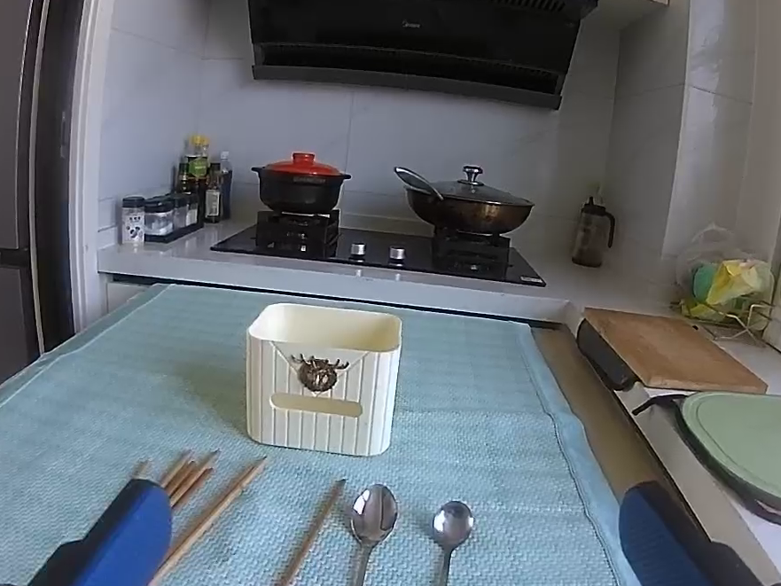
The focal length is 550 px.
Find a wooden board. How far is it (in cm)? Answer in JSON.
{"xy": [665, 353], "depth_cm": 75.8}
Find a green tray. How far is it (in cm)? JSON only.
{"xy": [763, 445], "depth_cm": 50.3}
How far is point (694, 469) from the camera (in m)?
0.49
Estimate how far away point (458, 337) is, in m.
0.98
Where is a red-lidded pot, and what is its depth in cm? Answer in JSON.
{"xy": [305, 185], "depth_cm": 127.7}
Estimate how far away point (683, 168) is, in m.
1.06
